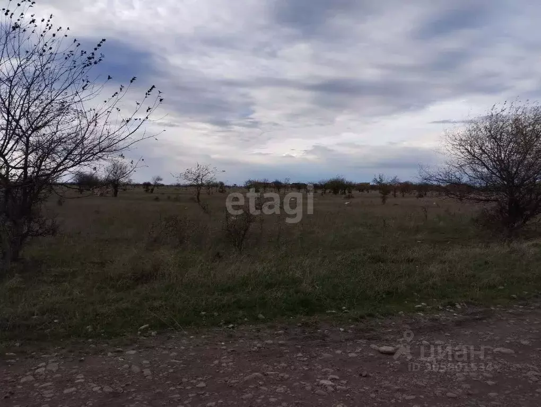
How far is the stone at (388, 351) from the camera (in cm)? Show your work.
Edges: (378, 349), (396, 351)
Physical span ≈ 18.2 cm
Span in the image = √((396 - 378)² + (351 - 349)²) = 18 px
Focal length ≈ 390 px
Depth = focal length · physical span / span in the image = 390 · 18.2 / 18 = 394.3 cm
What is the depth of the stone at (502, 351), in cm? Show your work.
Edges: (493, 349), (514, 352)
Physical span ≈ 21.7 cm
Span in the image = √((514 - 493)² + (352 - 349)²) = 21 px
Depth = focal length · physical span / span in the image = 390 · 21.7 / 21 = 403.0 cm
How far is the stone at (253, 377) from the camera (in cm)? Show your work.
Edges: (243, 379), (261, 374)
Physical span ≈ 16.2 cm
Span in the image = √((261 - 243)² + (379 - 374)²) = 19 px
Depth = focal length · physical span / span in the image = 390 · 16.2 / 19 = 332.5 cm
